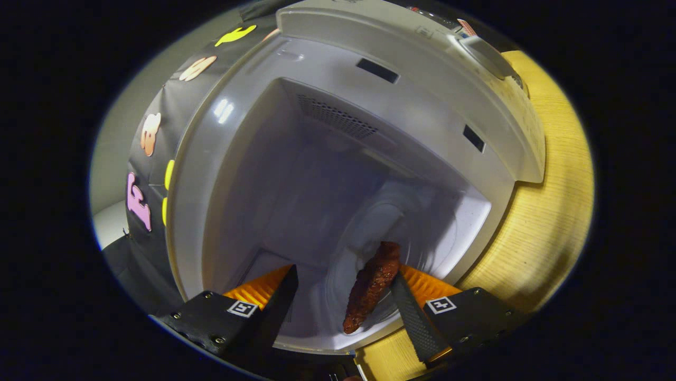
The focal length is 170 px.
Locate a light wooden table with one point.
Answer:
(554, 212)

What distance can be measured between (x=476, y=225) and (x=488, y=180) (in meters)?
0.04

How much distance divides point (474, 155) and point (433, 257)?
9.2 centimetres

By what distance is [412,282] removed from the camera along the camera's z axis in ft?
0.32

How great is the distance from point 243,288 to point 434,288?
12.4cm

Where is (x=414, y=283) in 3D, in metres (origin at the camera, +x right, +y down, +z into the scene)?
(0.048, 0.066, 0.094)

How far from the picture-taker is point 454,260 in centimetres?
9.7

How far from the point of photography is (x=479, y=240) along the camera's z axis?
0.308ft

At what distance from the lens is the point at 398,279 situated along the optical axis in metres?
0.11

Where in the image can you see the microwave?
(338, 159)

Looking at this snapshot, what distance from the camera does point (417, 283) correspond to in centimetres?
9.3

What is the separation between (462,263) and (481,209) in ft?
0.15

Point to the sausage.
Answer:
(373, 285)

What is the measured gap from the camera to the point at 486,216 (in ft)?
0.29

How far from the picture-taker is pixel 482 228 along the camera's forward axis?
3.59 inches

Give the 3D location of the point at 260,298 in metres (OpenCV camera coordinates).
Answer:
(-0.049, 0.070, 0.078)

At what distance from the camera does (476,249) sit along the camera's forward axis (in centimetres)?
9.6

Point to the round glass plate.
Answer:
[423,232]
